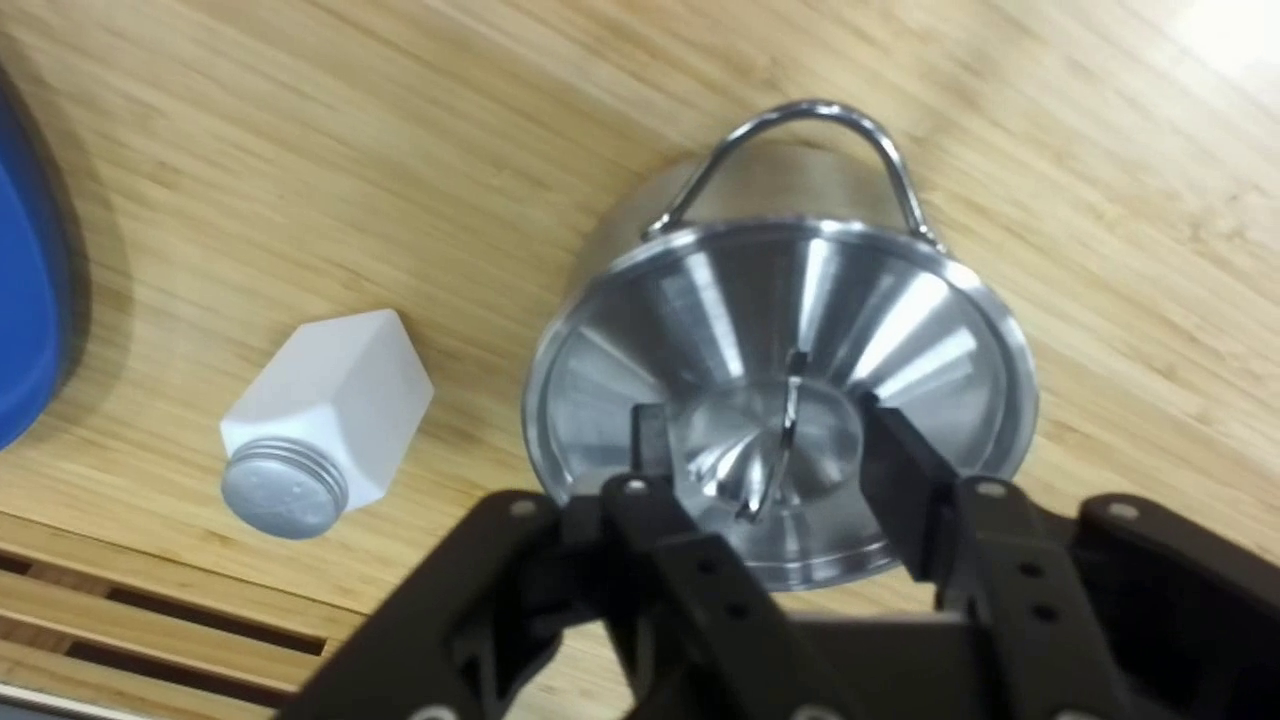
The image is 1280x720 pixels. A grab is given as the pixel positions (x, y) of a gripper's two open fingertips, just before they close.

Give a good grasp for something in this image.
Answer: [[205, 369], [429, 479]]

